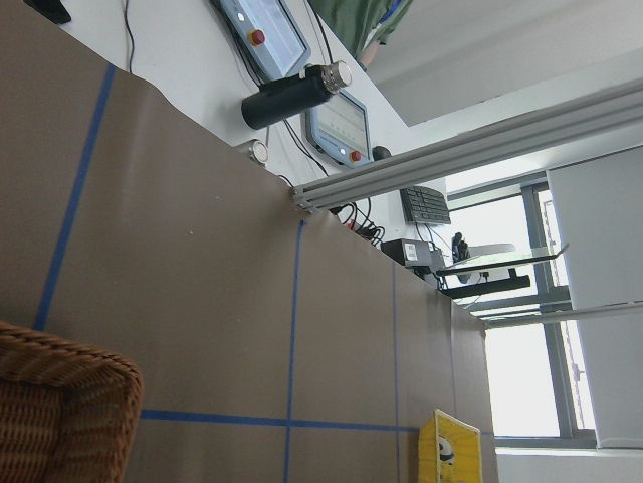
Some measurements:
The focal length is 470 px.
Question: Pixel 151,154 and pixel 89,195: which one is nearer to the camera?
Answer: Pixel 89,195.

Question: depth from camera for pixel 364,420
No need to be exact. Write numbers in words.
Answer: Ninety centimetres.

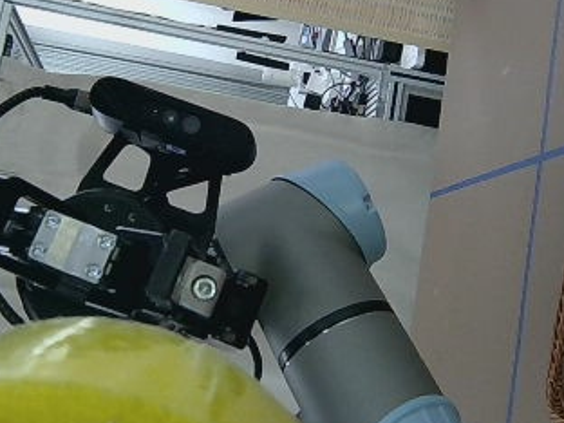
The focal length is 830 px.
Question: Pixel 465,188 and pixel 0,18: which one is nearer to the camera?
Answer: Pixel 465,188.

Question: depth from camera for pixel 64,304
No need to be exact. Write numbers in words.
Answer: Thirty-five centimetres.

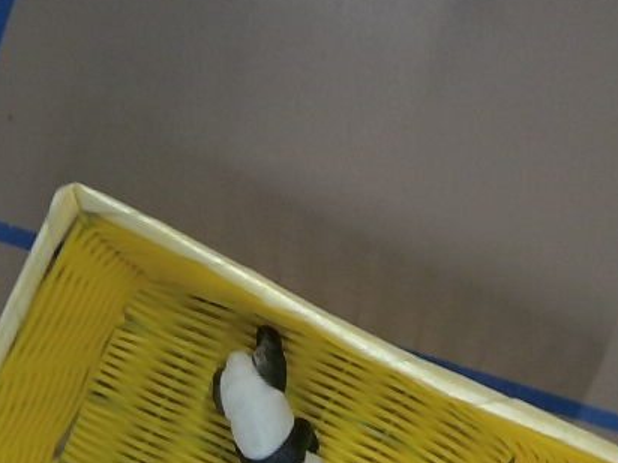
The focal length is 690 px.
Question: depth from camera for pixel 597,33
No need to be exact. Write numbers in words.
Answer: Thirty-six centimetres.

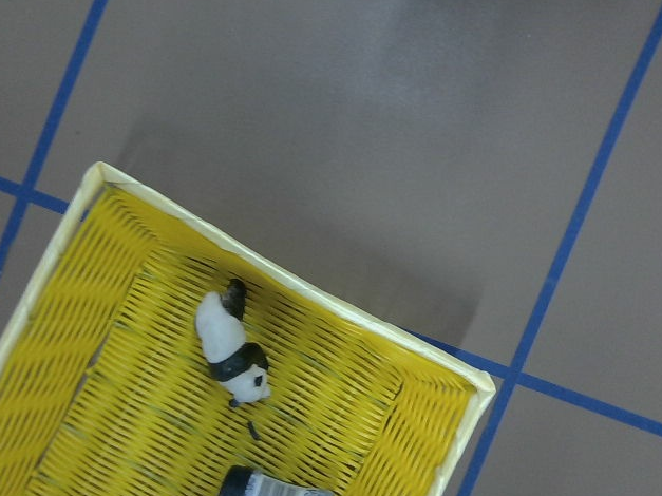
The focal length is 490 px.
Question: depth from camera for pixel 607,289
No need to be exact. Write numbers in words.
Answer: Thirty-seven centimetres.

